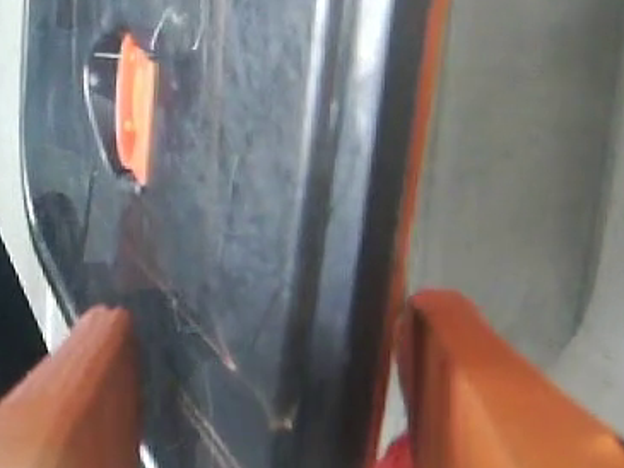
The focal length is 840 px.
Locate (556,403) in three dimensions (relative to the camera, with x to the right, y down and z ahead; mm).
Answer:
(25, 17, 90)

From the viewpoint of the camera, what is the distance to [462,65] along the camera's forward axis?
13.1cm

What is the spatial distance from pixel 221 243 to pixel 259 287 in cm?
1.4

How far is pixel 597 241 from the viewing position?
0.17m

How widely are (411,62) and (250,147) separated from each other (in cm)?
3.4

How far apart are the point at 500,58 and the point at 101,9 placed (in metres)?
0.09

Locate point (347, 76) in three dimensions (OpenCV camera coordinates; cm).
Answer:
(0.4, -1.9, 10.2)

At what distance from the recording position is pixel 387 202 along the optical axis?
0.10m

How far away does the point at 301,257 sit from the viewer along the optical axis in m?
0.11

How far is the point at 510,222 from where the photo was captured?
0.15 m

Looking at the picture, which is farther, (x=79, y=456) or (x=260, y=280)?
(x=260, y=280)

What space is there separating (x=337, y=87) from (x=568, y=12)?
0.06 metres

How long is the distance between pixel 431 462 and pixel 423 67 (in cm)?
4.7

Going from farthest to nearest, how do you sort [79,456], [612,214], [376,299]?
1. [612,214]
2. [376,299]
3. [79,456]

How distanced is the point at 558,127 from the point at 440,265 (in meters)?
0.04

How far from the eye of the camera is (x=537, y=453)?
0.265 feet

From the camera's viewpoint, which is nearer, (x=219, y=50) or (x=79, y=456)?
(x=79, y=456)

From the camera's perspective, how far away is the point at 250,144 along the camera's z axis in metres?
0.12

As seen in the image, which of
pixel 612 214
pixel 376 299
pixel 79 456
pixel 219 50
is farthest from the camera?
pixel 612 214

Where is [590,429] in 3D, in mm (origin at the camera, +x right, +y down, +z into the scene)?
(26, 18, 85)

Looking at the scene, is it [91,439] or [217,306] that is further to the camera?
[217,306]

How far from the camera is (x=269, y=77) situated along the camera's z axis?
11.7cm

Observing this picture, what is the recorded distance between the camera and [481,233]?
0.15 m
